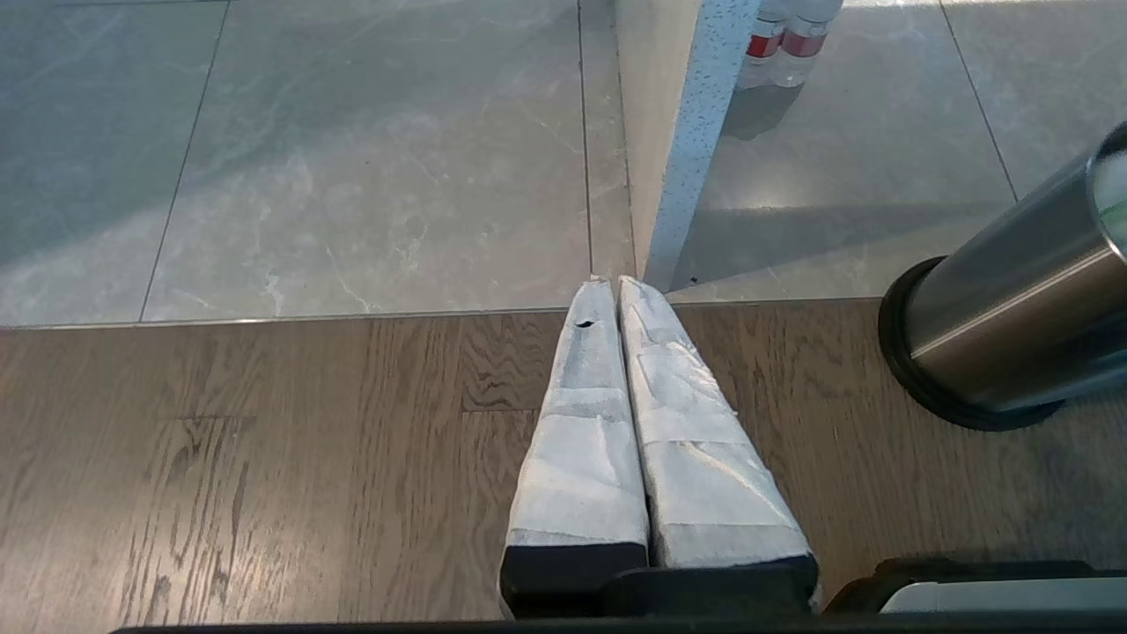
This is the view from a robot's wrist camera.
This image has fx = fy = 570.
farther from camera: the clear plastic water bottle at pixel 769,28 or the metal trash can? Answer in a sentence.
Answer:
The clear plastic water bottle is deeper.
